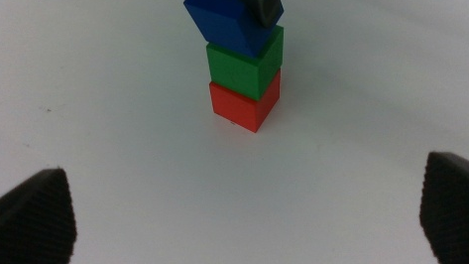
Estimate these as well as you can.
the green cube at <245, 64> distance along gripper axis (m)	0.251
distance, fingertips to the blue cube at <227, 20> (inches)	8.2
